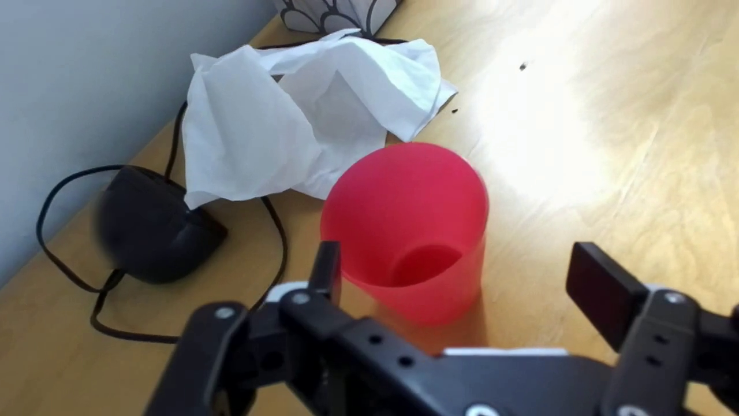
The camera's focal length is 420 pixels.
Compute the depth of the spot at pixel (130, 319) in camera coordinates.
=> ~313 mm
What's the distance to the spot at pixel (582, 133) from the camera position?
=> ~280 mm
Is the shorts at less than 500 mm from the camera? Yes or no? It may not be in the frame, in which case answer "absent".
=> absent
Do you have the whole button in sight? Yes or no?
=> no
